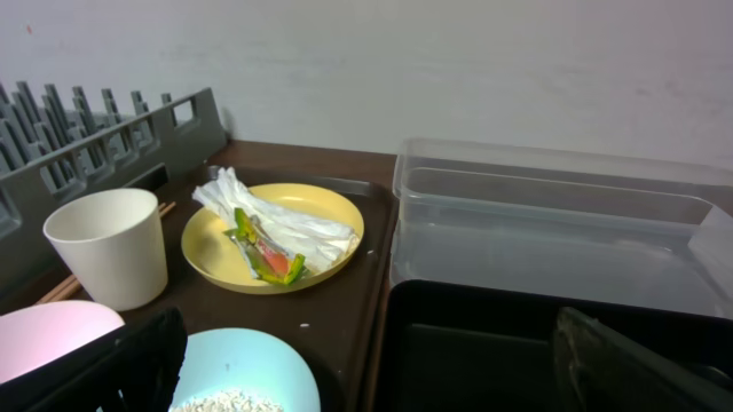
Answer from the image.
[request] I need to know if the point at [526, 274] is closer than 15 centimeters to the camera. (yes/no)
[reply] no
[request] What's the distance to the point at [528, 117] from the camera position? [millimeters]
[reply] 556 millimeters
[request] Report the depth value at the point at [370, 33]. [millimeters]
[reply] 538 millimeters
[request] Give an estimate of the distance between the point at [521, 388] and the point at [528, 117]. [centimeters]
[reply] 41.7 centimeters
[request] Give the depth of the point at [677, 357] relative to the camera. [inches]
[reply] 11.2 inches
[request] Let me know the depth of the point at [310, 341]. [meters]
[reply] 0.291 meters
